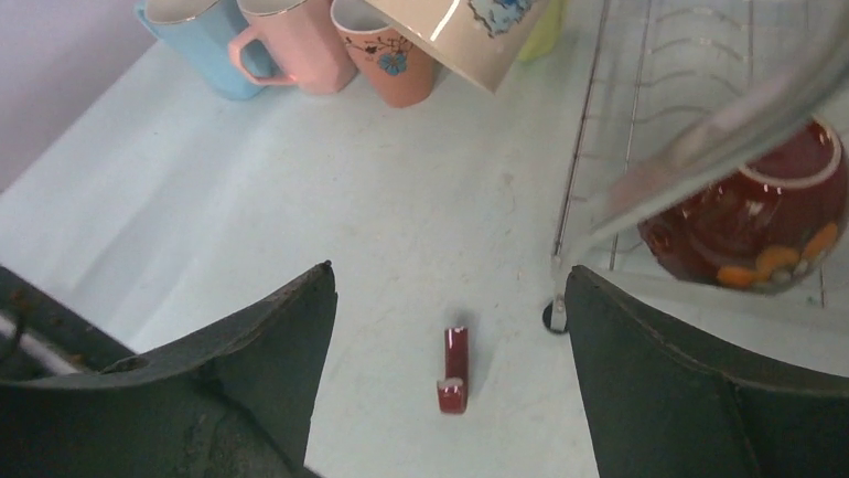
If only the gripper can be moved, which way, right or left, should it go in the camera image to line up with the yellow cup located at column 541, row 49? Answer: Right
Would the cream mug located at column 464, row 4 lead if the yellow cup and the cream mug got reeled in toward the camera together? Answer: Yes
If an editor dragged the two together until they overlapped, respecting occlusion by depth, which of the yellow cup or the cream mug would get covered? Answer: The yellow cup
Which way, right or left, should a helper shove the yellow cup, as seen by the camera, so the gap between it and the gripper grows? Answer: Right
